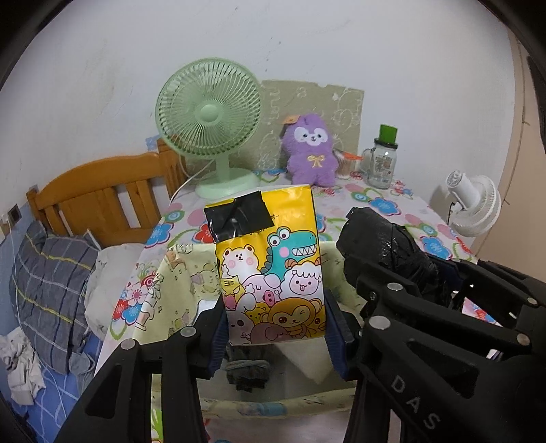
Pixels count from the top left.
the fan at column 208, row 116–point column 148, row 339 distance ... 36 cm.
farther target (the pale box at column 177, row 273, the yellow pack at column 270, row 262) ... The pale box.
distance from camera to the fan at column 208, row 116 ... 32 cm.
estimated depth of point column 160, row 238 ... 37 cm.
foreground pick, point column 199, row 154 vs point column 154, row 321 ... Point column 154, row 321.
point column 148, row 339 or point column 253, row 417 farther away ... Point column 148, row 339.
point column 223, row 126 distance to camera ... 35 cm.
